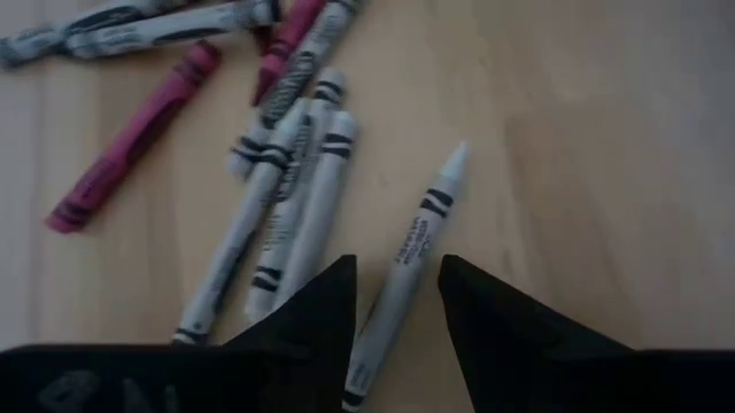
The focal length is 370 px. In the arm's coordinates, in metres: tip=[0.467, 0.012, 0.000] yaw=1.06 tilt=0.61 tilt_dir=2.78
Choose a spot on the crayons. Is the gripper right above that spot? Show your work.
Crayons: at (416, 234)
Spot straight below the gripper: (404, 274)
Error right in the picture ≈ 0.004 m
Error up in the picture ≈ 0.011 m
Picture right, in the arm's axes = (cos(yaw), sin(yaw)) = (cos(1.06), sin(1.06)) = (0.489, 0.872)
Picture up, in the arm's axes = (-sin(yaw), cos(yaw)) = (-0.872, 0.489)
Move = error right * picture right + error up * picture up = 0.004 * (0.489, 0.872) + 0.011 * (-0.872, 0.489) = (-0.008, 0.009) m
Target = tip + move = (0.467, 0.012) + (-0.008, 0.009) = (0.459, 0.021) m
Length of the move = sqrt((-0.008)^2 + 0.009^2) = 0.012 m
Lined up (within 0.02 m)? 0.012 < 0.02, so yes
